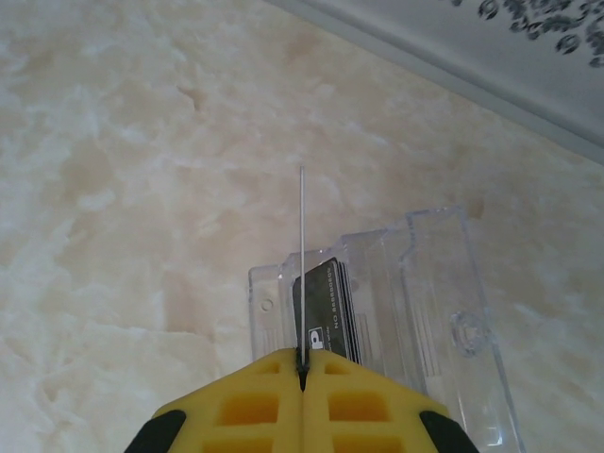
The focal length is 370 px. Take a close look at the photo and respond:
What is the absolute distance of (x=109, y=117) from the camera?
0.279m

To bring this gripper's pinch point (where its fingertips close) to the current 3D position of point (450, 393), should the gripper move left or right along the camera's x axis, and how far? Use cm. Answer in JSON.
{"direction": "right", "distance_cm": 8.8}

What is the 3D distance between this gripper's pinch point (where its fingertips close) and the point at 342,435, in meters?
0.036

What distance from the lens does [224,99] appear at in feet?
0.936

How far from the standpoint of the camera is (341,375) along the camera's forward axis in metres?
0.078

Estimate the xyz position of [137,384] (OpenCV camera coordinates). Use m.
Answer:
(-0.098, 0.092, 0.220)

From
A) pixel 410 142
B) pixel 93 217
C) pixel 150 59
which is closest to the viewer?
pixel 93 217

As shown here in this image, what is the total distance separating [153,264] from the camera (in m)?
0.243

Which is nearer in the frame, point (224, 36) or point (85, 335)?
point (85, 335)

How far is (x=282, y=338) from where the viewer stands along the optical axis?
22.8 centimetres

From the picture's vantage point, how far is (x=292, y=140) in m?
0.274

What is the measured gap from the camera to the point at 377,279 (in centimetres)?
24.1

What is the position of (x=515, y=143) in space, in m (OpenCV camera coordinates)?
(0.160, -0.065, 0.275)

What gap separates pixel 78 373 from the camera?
221mm

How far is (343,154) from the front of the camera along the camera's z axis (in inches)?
10.66

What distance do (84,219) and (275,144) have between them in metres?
0.142

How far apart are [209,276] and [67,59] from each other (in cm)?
21.9

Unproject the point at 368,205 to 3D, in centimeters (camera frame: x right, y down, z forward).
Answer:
(4.6, -1.8, 25.8)

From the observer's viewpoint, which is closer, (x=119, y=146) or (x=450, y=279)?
(x=450, y=279)

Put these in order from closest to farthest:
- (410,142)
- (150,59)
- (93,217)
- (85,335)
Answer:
(85,335) < (93,217) < (410,142) < (150,59)

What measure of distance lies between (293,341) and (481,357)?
0.380ft

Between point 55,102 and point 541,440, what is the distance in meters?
0.402

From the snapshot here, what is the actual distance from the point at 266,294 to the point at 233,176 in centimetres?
8.8

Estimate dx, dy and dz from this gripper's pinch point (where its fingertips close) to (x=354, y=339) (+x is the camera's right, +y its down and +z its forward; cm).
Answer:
(2.1, 1.0, 6.2)

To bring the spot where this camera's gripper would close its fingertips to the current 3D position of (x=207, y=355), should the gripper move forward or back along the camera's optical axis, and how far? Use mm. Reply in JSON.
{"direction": "forward", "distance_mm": 132}

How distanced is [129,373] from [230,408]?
0.185 m
